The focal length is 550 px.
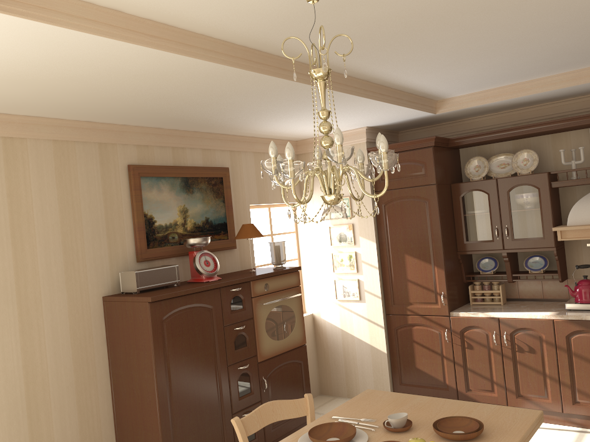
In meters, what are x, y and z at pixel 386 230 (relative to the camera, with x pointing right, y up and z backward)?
(0.82, -0.09, -4.95)

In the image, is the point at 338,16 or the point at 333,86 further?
the point at 333,86

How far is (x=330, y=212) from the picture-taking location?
202 cm

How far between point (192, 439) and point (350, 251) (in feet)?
7.44

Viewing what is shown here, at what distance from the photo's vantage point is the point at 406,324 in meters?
4.88

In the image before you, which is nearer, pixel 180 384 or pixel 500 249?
pixel 180 384

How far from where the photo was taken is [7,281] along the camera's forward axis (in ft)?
10.4

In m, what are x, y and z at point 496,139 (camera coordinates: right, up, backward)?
(1.70, 0.69, -4.66)

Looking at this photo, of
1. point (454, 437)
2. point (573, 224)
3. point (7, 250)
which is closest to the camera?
point (454, 437)

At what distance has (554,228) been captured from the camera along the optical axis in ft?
13.8

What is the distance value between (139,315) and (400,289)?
2.40m

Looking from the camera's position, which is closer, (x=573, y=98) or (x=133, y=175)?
(x=133, y=175)

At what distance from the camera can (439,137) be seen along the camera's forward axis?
15.2ft

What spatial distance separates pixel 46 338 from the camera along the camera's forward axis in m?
3.34

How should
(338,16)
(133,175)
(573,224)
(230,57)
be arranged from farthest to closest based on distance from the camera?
(573,224) > (133,175) > (230,57) > (338,16)

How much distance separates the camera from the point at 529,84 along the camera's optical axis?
4.14 metres

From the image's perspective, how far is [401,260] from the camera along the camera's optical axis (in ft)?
16.0

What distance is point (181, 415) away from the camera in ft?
11.5

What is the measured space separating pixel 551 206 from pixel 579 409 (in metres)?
1.53

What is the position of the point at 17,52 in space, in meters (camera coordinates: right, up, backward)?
(-1.11, 0.68, -2.22)

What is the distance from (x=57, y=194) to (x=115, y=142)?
0.57 meters

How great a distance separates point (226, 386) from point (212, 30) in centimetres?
240

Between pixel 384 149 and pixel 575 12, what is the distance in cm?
152
